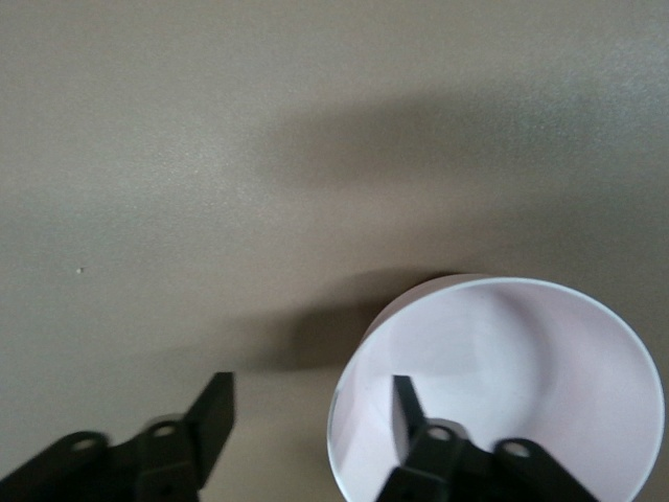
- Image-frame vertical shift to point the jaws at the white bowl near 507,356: up
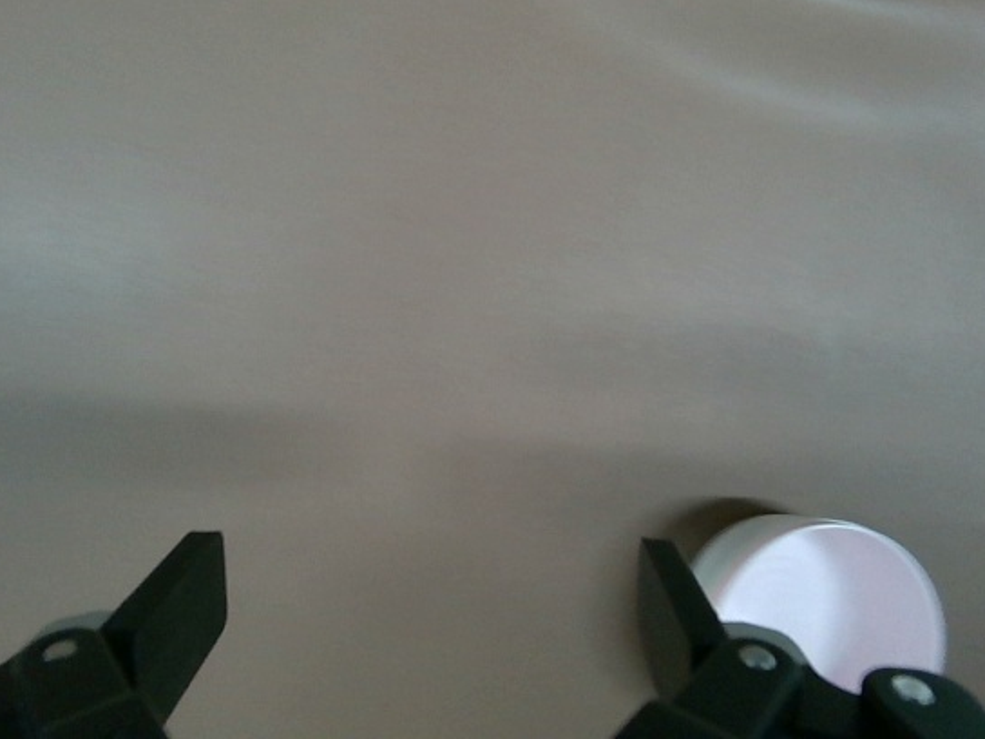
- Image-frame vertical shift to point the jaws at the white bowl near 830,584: down
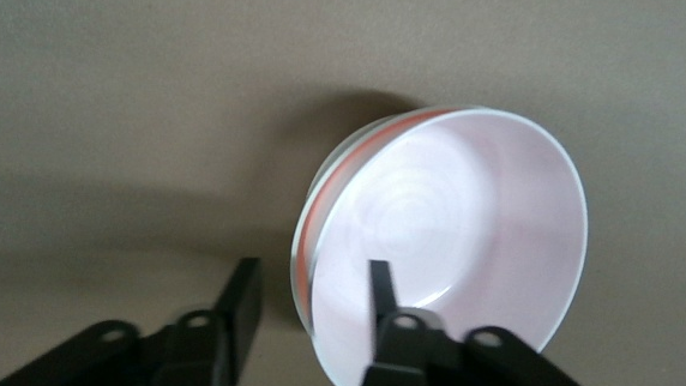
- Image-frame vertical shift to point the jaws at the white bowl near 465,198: up
